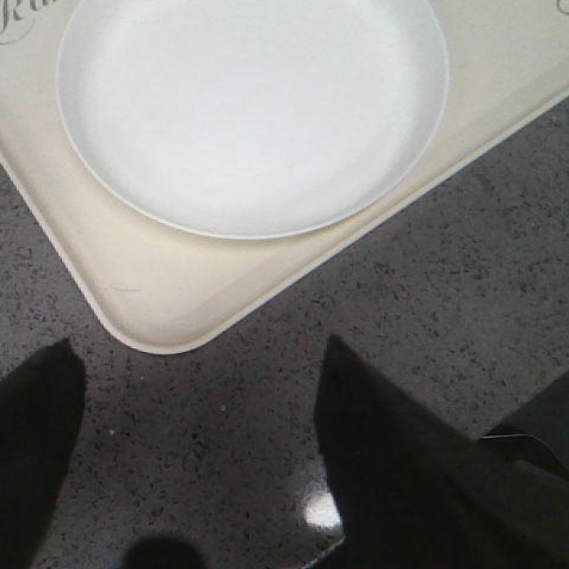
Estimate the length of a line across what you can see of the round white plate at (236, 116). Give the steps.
True span ≈ 17.4 cm
Edge pixels: (62, 117), (440, 117)
Span in pixels = 440 - 62 = 378 px
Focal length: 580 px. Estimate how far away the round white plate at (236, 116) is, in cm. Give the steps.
Depth = focal length × true span / span in pixels = 580 × 17.4 / 378 = 26.7 cm
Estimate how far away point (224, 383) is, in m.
0.244
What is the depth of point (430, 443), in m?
0.081
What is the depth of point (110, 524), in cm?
22.8
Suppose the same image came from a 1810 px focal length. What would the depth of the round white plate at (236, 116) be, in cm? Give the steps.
Depth = focal length × true span / span in pixels = 1810 × 17.4 / 378 = 83.3 cm
